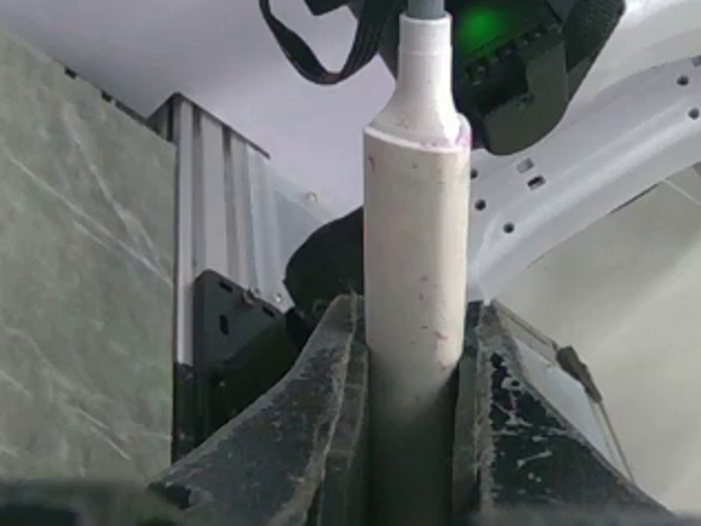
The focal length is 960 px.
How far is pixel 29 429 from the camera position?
44.3cm

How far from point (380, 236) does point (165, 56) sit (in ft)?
2.129

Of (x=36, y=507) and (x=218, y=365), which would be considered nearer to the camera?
(x=36, y=507)

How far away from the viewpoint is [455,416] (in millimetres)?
97

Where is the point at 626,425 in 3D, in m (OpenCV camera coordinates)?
(0.430, 0.251, 1.459)

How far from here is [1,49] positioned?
618 mm

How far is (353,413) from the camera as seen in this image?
101 millimetres

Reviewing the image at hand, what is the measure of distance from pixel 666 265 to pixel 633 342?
0.483 ft

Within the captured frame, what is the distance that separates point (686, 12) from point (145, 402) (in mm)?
327

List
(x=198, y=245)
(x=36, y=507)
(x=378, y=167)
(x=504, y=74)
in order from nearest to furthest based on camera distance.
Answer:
(x=36, y=507) < (x=378, y=167) < (x=504, y=74) < (x=198, y=245)

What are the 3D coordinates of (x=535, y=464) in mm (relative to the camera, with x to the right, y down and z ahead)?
(17, 18, 85)

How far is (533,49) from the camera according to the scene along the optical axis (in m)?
0.283

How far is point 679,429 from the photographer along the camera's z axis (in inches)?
59.53

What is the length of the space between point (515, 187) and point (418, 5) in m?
0.371

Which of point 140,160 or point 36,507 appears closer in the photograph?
point 36,507

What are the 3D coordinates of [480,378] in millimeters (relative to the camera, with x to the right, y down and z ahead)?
(15, 13, 109)

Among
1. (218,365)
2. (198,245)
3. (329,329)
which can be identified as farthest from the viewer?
(198,245)

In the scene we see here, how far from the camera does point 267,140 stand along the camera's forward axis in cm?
78.8

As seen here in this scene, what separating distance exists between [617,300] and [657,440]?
380mm

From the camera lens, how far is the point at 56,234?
0.545m

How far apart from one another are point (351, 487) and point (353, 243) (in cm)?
39.4

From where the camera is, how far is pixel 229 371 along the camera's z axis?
0.537 meters
